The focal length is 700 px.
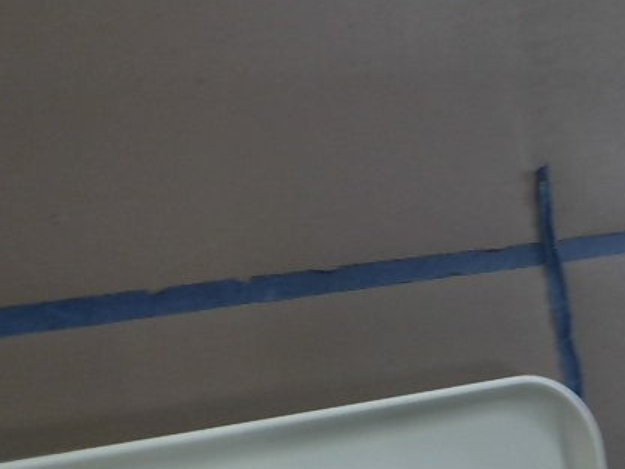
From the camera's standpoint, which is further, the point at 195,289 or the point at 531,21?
the point at 531,21

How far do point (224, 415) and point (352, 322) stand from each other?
0.187 ft

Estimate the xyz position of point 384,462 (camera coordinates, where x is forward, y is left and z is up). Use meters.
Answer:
(0.252, -0.026, -0.083)

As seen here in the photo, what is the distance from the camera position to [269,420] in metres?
0.25

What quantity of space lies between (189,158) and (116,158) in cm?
2.5

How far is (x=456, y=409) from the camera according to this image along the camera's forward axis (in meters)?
0.26

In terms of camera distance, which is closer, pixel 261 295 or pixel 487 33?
pixel 261 295

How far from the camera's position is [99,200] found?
0.25 meters

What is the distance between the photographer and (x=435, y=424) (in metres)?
0.26

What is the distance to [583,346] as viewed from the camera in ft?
0.93

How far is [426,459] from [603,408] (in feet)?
0.27

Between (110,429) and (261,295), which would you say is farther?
(261,295)

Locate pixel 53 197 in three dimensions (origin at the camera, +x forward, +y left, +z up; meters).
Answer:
(0.247, 0.088, 0.013)

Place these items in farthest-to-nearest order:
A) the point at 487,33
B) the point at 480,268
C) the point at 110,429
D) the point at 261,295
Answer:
1. the point at 487,33
2. the point at 480,268
3. the point at 261,295
4. the point at 110,429

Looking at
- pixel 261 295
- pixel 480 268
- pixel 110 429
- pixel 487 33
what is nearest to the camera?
pixel 110 429

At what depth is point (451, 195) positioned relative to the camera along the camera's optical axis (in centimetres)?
28.2

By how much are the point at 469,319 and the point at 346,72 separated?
0.365ft

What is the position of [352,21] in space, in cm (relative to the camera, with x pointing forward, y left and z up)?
(28.7, -1.7, 8.8)

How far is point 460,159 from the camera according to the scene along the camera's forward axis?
0.29m

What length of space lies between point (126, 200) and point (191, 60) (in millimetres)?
59

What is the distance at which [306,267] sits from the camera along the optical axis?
0.861ft

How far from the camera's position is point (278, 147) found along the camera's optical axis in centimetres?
26.9

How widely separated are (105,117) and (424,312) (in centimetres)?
13.8
